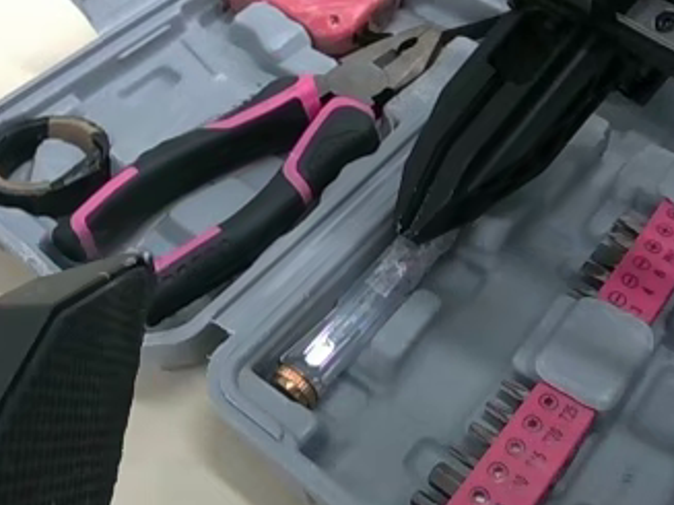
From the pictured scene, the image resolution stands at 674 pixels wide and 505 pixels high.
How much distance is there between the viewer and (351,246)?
0.773 feet

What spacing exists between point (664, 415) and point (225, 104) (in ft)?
0.590

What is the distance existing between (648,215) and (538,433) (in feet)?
0.273

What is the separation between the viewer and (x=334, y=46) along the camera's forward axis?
31.0 centimetres

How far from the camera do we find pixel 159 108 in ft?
0.963

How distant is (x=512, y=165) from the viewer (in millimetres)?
221

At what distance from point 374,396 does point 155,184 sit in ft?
0.325

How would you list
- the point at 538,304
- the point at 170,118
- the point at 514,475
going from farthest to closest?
the point at 170,118
the point at 538,304
the point at 514,475

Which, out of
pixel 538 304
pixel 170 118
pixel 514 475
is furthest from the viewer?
pixel 170 118

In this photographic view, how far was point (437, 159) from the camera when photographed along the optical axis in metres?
0.229

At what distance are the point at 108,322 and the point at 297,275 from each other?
14.4 cm

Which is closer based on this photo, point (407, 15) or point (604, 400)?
point (604, 400)

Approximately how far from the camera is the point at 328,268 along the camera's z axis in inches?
9.06

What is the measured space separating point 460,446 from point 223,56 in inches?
7.04

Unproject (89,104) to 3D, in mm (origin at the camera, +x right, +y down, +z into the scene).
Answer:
(-91, -55, 299)

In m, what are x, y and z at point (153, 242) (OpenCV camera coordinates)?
(-0.057, -0.003, 0.252)

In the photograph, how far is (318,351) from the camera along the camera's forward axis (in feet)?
0.718

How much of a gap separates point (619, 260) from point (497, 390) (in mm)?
54

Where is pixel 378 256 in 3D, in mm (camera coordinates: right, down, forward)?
(12, 1, 239)

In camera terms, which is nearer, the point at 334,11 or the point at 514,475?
the point at 514,475

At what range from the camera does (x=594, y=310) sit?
8.59 inches

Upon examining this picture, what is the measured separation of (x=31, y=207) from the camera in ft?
0.866

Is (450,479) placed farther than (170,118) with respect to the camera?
No
